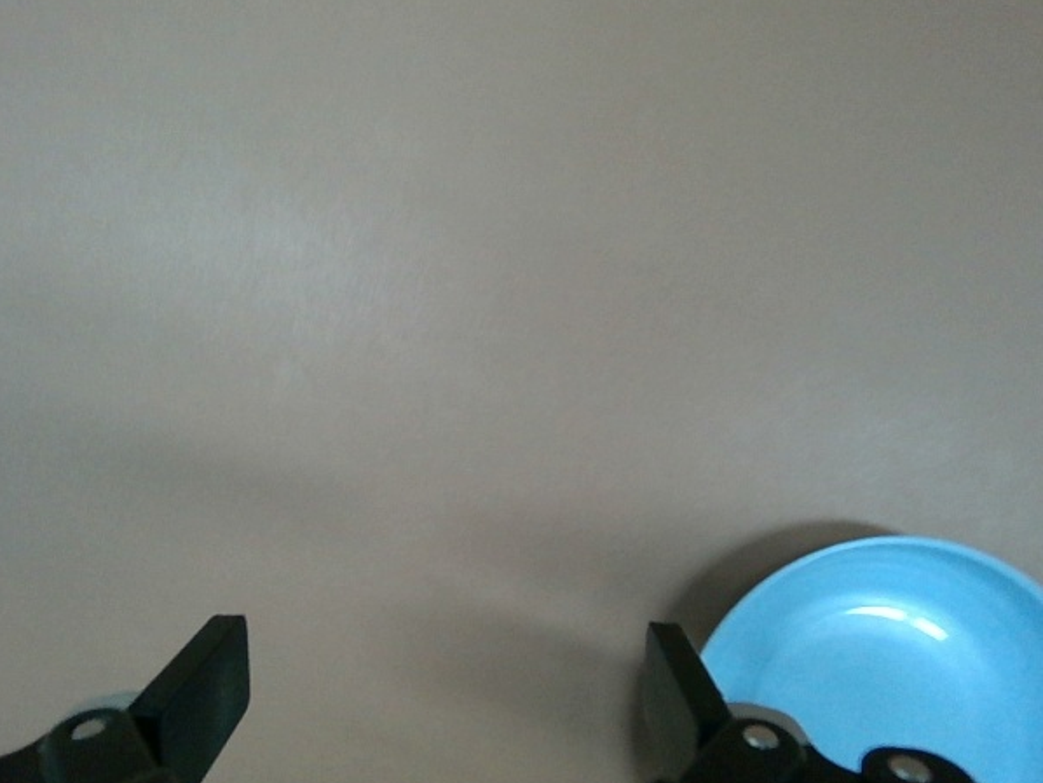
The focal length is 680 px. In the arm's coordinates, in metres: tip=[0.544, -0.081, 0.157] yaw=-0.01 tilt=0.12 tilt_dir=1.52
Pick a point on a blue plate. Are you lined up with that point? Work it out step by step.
Blue plate: at (890, 639)
Where the gripper would land: (469, 536)
Error right in the image ≈ 0.202 m
Error up in the image ≈ -0.054 m
Image right, in the arm's axes = (cos(yaw), sin(yaw)) = (cos(-0.01), sin(-0.01)) = (1.000, -0.010)
Image up, in the arm's axes = (-sin(yaw), cos(yaw)) = (0.010, 1.000)
Move = error right × image right + error up × image up = 0.202 × (1.000, -0.010) + (-0.054) × (0.010, 1.000) = (0.201, -0.056) m
New position = tip + move = (0.544, -0.081) + (0.201, -0.056) = (0.745, -0.137) m
Distance to move = √(0.201² + (-0.056)²) = 0.209 m
Lined up (within 0.02 m)? 0.209 ≥ 0.02, so no
